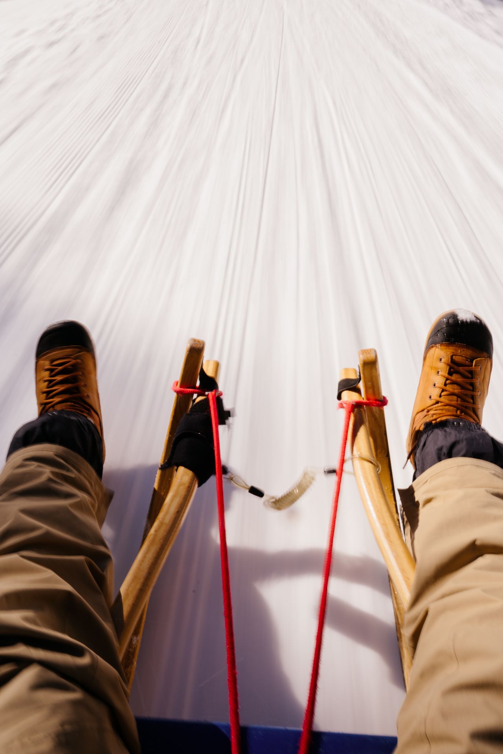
What's the distance from my viewpoint to the brown leather boot at (452, 372)?
Options: 181.5 cm | 86.8 cm | 41.5 cm | 19.9 cm
Answer:
86.8 cm
please estimate depth for the curved wooden runner at (380, 490)
Options: 265.8 cm | 519.9 cm | 69.5 cm | 135.9 cm
Answer:
69.5 cm
Report the depth value at the black rubber toe cap at (461, 331).
Options: 49.9 cm | 89.2 cm
Answer:
89.2 cm
Distance of the wooden sled runner at (160, 522) from the lens?
Options: 16.2 cm | 32.6 cm | 65.6 cm
Answer:
65.6 cm
Depth of the red cord knot at (362, 403) from the viewer?
Options: 79.7 cm | 51.2 cm | 124.0 cm
Answer:
79.7 cm
I want to know how far the point at (298, 426) is from the camera.
Options: 98.7 cm | 56.4 cm
Answer:
98.7 cm
Work out how far the point at (21, 311) is from the camera's viewpoint.
Options: 30.6 cm | 120.0 cm | 60.6 cm
Answer:
120.0 cm
What is the distance between the camera and the point at (315, 329)?
Options: 115.0 cm | 73.1 cm
Answer:
115.0 cm
